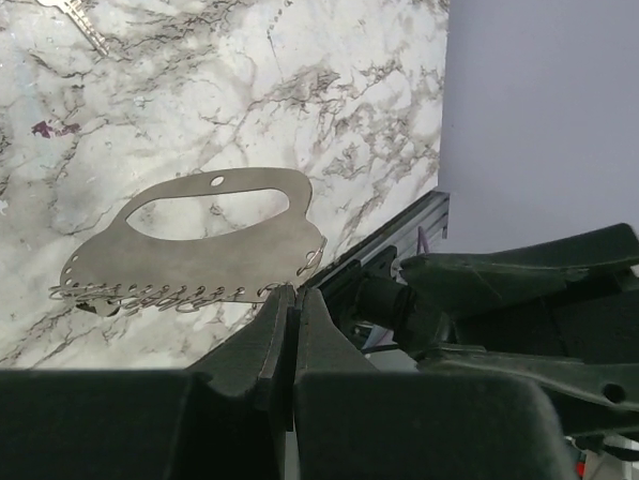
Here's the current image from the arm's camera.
Q: Compute the norm of the vector from pixel (299, 356) to pixel (194, 210). Measure in inches.
A: 10.3 inches
Q: For this image, determine the depth of pixel (553, 446). Measure in inches.
A: 1.2 inches
Q: Tell me: pixel (299, 356) or pixel (117, 33), which is nearer the camera?
A: pixel (299, 356)
Q: Where along the depth axis is pixel (194, 210), counting from the camera? Measure in inches.
A: 12.8 inches
Q: I want the one farther from the camera, pixel (374, 45) or pixel (224, 24).
A: pixel (374, 45)
Q: Not the pixel distance, the real one: how far is pixel (117, 33) from pixel (291, 41)? Measure in inches.
A: 6.4 inches
